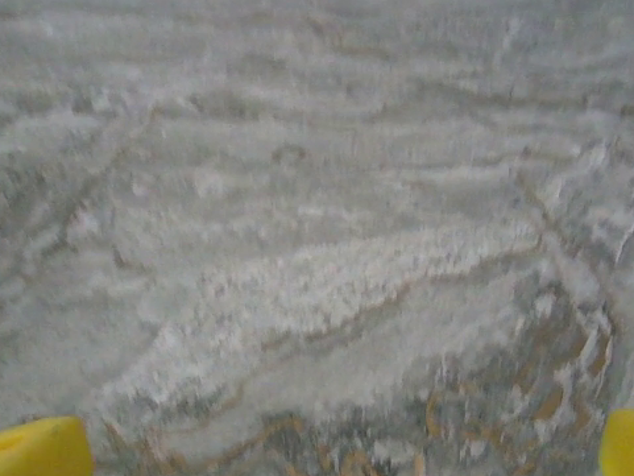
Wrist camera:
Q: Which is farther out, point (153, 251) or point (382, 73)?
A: Point (382, 73).
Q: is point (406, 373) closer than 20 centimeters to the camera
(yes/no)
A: Yes.
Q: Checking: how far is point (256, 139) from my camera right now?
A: 23.4 centimeters.
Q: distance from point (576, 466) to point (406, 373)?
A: 5.2 centimeters.
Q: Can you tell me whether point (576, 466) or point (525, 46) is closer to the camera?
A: Point (576, 466).
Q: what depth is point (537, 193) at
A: 20.3 centimeters.
